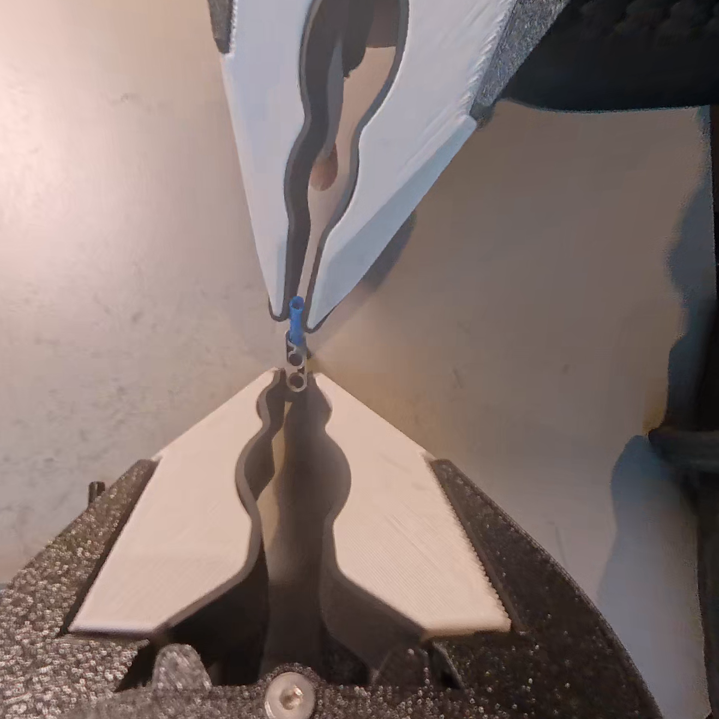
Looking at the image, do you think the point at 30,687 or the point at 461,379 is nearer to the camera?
the point at 30,687

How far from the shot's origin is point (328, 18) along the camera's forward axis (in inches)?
4.54

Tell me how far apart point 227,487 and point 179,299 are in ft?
0.31

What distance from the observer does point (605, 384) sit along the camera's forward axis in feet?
0.59

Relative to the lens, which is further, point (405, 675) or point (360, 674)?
point (360, 674)

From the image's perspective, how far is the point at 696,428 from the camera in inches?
6.91

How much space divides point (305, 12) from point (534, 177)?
0.441 feet

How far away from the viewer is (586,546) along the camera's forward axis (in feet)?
0.51

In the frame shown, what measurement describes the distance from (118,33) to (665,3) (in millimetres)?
237

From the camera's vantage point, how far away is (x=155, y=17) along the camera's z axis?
20.2cm

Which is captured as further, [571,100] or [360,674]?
[571,100]

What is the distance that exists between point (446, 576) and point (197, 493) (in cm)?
4.8

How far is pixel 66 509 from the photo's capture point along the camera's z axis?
0.397 ft

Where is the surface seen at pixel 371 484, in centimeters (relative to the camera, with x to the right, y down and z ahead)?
(0.2, 2.6, 8.8)

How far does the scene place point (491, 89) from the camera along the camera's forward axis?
4.33 inches

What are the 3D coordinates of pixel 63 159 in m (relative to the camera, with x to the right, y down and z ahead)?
(-0.114, -0.075, 0.167)

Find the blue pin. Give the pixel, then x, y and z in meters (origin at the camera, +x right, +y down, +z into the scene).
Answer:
[294, 316], at (-0.021, -0.012, 0.136)

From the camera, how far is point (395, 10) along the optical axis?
0.16m
